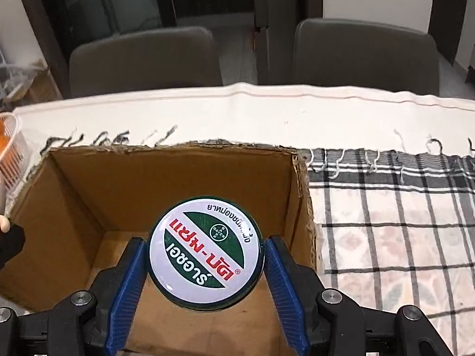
With respect to the box at pixel [86, 200], is the round green-and-white balm tin at pixel [206, 258] on the right or the left as seen in the photo?
Options: right | left
Answer:
right
Judging by depth from the camera, is the round green-and-white balm tin at pixel [206, 258] farther or closer than the box at pixel [86, 200]?
Options: closer | farther
Answer:
closer
width of the round green-and-white balm tin at pixel [206, 258] less than 1 inch?
Options: No | Yes
Answer:
No
